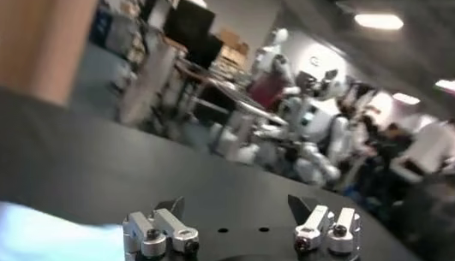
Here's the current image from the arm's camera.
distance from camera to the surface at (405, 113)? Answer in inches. About 214.4 inches.
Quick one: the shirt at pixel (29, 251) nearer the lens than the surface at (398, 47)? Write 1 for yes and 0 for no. 1
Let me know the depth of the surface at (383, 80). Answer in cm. About 571.1 centimetres.
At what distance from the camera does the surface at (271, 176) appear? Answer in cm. About 71.1 centimetres.
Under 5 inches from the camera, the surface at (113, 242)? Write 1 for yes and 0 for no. 0
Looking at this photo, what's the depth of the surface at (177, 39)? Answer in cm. About 215.1 centimetres.
